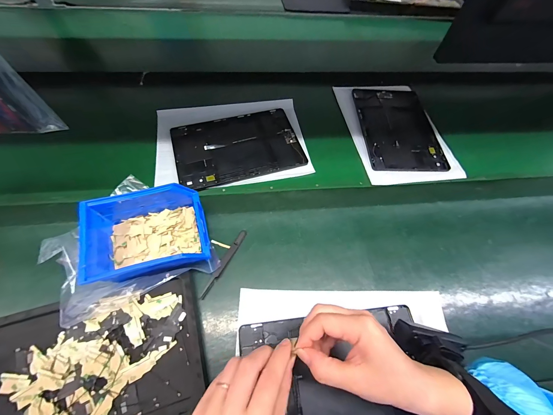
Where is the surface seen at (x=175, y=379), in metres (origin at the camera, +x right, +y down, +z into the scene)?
(-0.121, 0.204, 0.287)

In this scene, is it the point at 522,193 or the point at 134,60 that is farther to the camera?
the point at 134,60

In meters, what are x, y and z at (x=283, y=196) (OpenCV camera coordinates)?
(0.012, -0.019, 0.418)

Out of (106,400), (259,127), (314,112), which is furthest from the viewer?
(314,112)

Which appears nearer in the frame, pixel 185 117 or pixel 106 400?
pixel 106 400

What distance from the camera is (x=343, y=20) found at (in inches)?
30.95

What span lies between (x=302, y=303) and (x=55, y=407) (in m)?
0.308

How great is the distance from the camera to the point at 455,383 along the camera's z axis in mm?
222

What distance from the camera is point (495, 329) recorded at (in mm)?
342

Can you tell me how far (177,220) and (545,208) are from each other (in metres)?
0.644

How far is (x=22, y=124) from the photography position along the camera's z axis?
25.0cm

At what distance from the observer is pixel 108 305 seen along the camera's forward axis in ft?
1.023

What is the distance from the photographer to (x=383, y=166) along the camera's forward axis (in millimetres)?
477

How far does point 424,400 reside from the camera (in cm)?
20.2

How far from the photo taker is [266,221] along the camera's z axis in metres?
0.395

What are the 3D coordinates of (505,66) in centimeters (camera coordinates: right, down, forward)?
(55.2, -33.8, 58.0)

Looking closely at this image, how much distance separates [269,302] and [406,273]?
0.701ft

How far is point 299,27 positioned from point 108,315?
95.0cm

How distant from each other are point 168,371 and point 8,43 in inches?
38.49

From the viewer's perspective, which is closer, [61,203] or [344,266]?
[344,266]

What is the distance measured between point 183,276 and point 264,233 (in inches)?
5.24

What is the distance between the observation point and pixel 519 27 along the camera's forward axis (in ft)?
1.675

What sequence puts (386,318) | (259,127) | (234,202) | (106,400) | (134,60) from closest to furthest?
(106,400) → (386,318) → (234,202) → (259,127) → (134,60)
